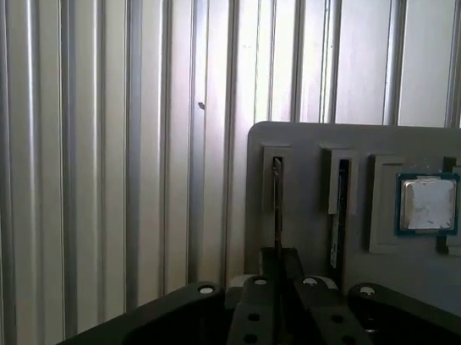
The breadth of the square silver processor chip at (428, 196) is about 3.2 cm.
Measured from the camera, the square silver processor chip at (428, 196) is 18.9 cm away.
